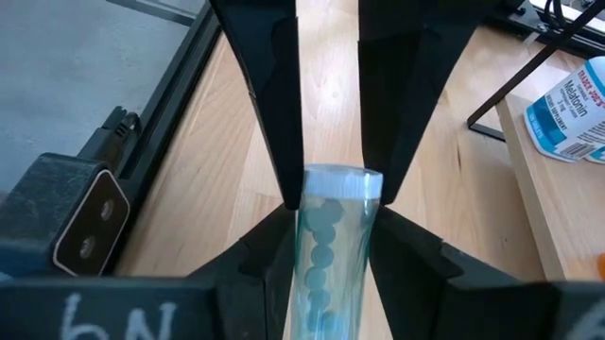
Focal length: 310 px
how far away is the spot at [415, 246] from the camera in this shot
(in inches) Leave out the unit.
2.9
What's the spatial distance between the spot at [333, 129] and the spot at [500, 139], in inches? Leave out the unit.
7.2
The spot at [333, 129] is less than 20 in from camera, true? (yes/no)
yes
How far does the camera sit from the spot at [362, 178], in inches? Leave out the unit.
3.3
